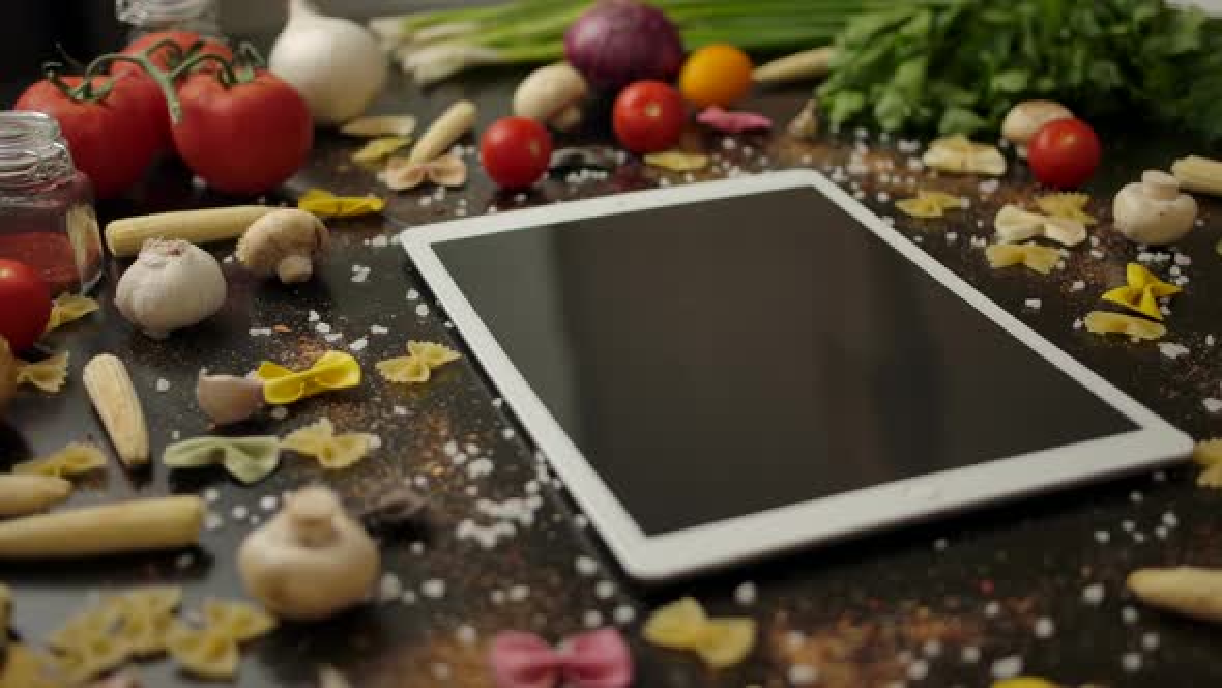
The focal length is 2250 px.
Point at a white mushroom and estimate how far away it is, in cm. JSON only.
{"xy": [309, 558], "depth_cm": 59.2}
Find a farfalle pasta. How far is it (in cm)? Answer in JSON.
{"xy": [701, 633], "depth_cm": 59.3}
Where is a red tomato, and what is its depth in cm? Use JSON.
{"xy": [102, 129], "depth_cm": 79.6}
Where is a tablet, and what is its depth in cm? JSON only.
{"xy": [763, 369], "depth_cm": 69.3}
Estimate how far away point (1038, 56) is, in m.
0.882
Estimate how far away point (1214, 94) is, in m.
0.872
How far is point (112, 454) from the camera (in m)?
0.666
